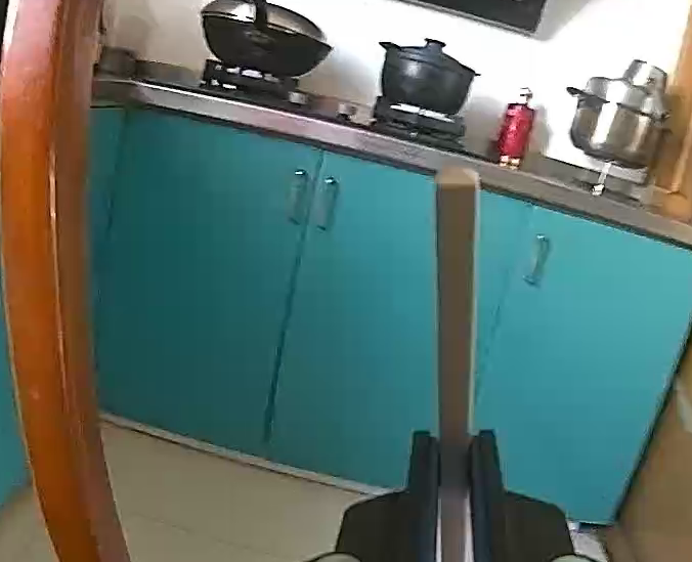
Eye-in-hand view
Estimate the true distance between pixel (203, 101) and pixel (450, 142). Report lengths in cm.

55.8 cm

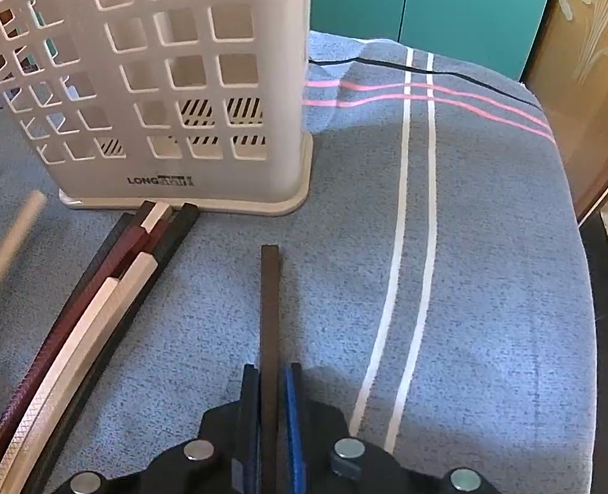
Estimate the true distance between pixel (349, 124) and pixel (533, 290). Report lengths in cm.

12.2 cm

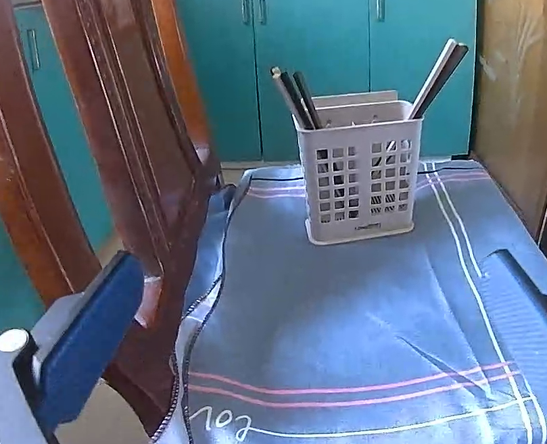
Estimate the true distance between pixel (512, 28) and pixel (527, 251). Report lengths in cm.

102.0 cm

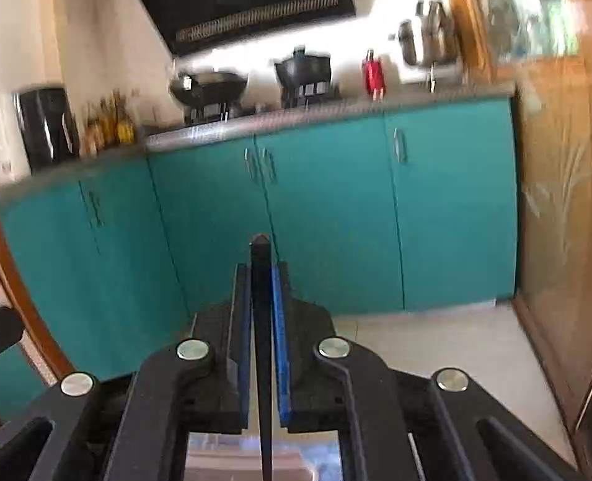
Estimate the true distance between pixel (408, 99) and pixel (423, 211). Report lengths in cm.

35.6 cm

